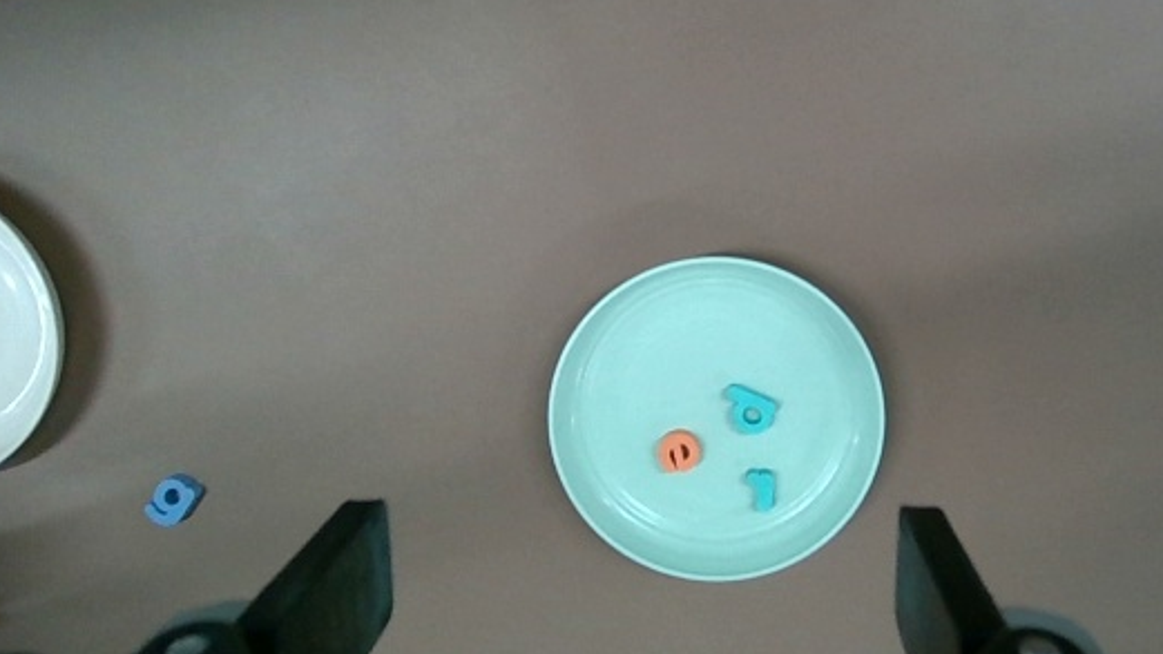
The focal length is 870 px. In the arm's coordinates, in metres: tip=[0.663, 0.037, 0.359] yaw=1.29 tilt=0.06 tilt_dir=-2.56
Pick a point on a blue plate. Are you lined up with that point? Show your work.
Blue plate: at (726, 351)
Going straight down, the gripper lands at: (713, 267)
Gap right in the image ~ 0.007 m
Gap up in the image ~ -0.053 m
Image right, in the arm's axes = (cos(yaw), sin(yaw)) = (cos(1.29), sin(1.29)) = (0.277, 0.961)
Image up, in the arm's axes = (-sin(yaw), cos(yaw)) = (-0.961, 0.277)
Move = gap right * image right + gap up * image up = 0.007 * (0.277, 0.961) + (-0.053) * (-0.961, 0.277) = (0.053, -0.008) m
New position = tip + move = (0.663, 0.037) + (0.053, -0.008) = (0.716, 0.029) m
Length of the move = sqrt(0.053**2 + (-0.008)**2) = 0.054 m
Lined up (within 0.02 m)? 0.054 >= 0.02, so no
